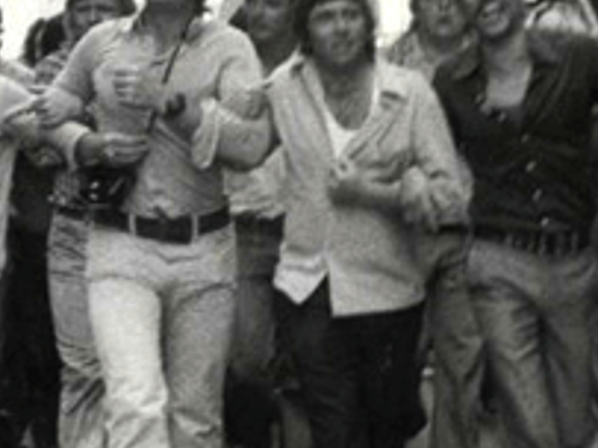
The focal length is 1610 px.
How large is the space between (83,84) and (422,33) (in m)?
1.84

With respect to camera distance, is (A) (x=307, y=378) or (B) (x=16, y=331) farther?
(B) (x=16, y=331)

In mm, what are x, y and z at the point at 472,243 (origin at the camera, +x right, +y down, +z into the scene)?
(525, 57, 4897)

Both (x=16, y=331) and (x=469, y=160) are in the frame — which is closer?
(x=469, y=160)

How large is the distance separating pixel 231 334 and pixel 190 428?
39 centimetres

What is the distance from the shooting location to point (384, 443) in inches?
203

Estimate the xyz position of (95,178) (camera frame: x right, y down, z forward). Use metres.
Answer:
(-0.63, -0.14, 4.97)

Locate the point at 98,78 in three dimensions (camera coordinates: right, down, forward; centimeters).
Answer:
(-64, -46, 508)

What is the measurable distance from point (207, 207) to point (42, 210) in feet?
5.35

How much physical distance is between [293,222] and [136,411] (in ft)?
2.54

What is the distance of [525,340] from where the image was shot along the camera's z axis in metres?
4.82

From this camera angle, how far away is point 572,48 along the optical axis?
15.7 ft

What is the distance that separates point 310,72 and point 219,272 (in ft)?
2.33

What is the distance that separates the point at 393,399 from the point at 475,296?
48 cm

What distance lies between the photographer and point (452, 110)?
501 centimetres

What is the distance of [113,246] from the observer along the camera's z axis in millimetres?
5003

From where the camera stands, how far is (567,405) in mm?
4819

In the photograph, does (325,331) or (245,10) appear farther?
(245,10)

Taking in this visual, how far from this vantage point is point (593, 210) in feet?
16.0

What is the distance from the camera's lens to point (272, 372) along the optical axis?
5974 millimetres

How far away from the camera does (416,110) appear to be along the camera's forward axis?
4.97 m
